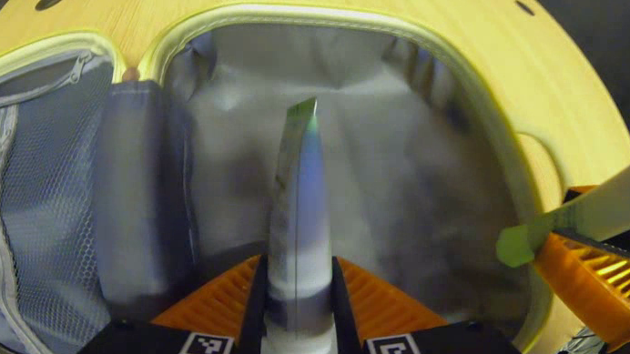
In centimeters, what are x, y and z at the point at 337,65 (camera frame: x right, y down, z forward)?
(1.8, -9.7, 20.9)

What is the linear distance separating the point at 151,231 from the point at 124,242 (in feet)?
0.045

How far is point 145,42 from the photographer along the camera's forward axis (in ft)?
0.726

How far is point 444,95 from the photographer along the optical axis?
204 mm

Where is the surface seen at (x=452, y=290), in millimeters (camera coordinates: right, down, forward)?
(99, 97, 180)

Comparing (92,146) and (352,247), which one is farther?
(352,247)

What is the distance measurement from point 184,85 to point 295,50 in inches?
3.33

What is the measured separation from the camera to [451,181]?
0.198m

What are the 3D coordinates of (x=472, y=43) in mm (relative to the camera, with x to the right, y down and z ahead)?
(221, -198, 318)

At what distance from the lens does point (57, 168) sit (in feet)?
0.418

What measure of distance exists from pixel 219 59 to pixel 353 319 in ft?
0.644

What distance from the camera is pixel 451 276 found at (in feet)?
0.604

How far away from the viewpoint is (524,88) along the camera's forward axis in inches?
12.36

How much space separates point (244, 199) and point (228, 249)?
0.125ft

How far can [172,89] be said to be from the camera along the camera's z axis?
0.507 feet

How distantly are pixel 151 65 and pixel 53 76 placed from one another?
0.107m

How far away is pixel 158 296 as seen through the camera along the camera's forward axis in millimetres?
99

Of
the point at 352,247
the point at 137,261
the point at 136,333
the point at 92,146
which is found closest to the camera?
the point at 136,333

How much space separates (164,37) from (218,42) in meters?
0.043

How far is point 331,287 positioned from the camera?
0.406ft

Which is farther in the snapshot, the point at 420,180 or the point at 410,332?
the point at 420,180

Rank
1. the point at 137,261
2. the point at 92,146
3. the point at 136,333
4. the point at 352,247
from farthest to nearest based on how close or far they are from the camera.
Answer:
the point at 352,247, the point at 92,146, the point at 137,261, the point at 136,333

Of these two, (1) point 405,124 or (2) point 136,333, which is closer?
(2) point 136,333
